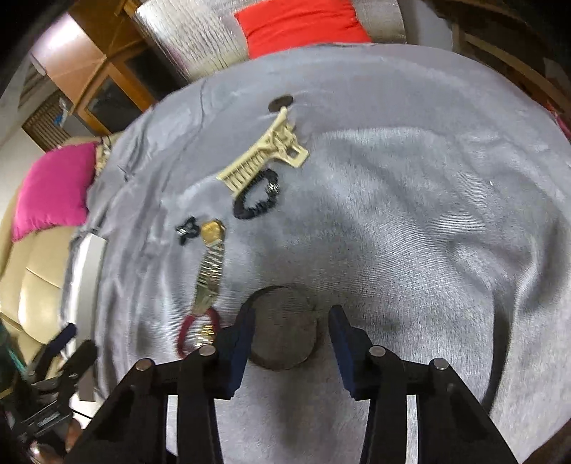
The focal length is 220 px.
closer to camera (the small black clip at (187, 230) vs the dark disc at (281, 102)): small black clip
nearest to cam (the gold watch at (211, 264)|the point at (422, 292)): point at (422, 292)
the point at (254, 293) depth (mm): 170
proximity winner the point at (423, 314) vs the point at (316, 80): point at (423, 314)
